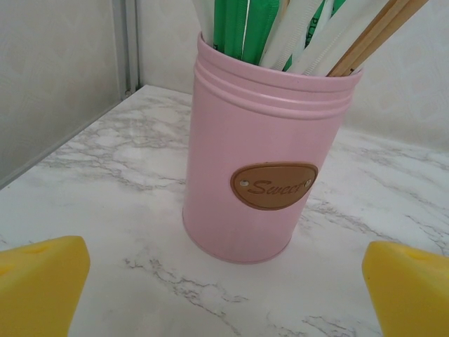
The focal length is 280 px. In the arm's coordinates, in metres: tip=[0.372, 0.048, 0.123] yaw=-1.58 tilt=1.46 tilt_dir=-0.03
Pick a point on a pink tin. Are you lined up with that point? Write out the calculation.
Pink tin: pixel (263, 166)
Going straight down, the gripper lands: below the picture
Gap right in the picture ≈ 0.023 m
Gap up in the picture ≈ 0.073 m
Picture right, in the arm's axes = (cos(yaw), sin(yaw)) = (cos(-1.58), sin(-1.58)) = (-0.009, -1.000)
Picture up, in the arm's axes = (-sin(yaw), cos(yaw)) = (1.000, -0.009)
Move = gap right × picture right + gap up × picture up = 0.023 × (-0.009, -1.000) + 0.073 × (1.000, -0.009) = (0.073, -0.024) m
New position = tip + move = (0.372, 0.048) + (0.073, -0.024) = (0.445, 0.024) m
Distance to move = √(0.073² + (-0.024)²) = 0.077 m
Lined up (within 0.02 m)? 0.077 ≥ 0.02, so no
